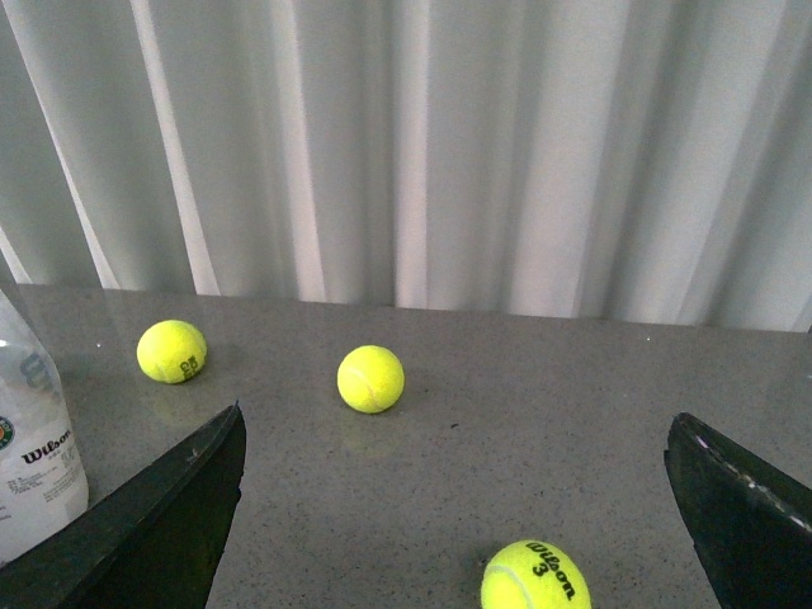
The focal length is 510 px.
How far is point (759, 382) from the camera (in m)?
0.58
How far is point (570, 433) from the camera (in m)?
0.50
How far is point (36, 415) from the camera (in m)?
0.33
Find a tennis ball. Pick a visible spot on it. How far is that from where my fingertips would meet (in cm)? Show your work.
Where the fingertips would meet: pixel (446, 424), depth ≈ 10.0 cm
Tennis ball: pixel (528, 576), depth ≈ 30.2 cm
Forward = object depth − fingertip depth = 30.2 − 10.0 = 20.2 cm
Right of the fingertips ≈ 6.5 cm
Down from the fingertips ≈ 13.8 cm
Distance = √(forward² + right² + down²) = √(20.2² + 6.5² + 13.8²) = 25.3 cm
